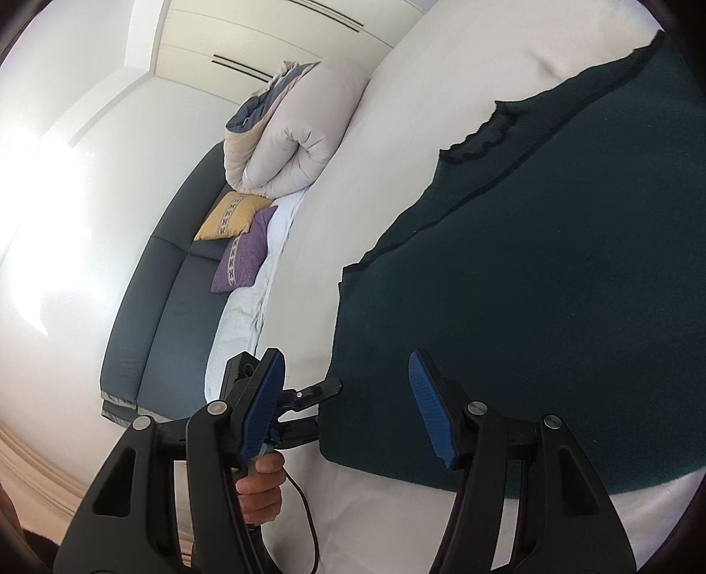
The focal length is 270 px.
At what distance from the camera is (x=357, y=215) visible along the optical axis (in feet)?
1.63

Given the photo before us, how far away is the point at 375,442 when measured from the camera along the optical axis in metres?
0.21

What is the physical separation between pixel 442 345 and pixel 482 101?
304 millimetres

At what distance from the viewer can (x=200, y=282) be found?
1.37m

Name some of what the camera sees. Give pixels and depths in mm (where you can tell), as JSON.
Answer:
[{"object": "purple cushion", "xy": [245, 251], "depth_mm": 1146}, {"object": "rolled duvet", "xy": [287, 132], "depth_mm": 847}, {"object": "white bed", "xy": [353, 521]}, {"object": "dark grey headboard", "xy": [167, 300], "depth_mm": 1276}, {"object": "yellow cushion", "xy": [228, 217], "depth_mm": 1265}]

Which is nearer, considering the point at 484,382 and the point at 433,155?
the point at 484,382

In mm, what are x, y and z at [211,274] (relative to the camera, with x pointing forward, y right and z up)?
(1406, -749, 52)

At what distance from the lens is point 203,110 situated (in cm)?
182.7

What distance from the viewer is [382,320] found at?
277mm

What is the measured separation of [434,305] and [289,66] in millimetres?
1382

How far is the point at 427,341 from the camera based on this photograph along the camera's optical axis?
211 millimetres

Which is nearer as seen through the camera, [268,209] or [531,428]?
[531,428]

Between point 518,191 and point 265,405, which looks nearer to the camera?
point 265,405

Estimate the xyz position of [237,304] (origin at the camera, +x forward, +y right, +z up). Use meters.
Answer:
(1.104, -0.457, -0.088)

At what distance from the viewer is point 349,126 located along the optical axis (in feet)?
2.93

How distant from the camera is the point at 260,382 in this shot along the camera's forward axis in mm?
92

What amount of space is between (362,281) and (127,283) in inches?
66.98

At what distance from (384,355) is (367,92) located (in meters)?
1.08
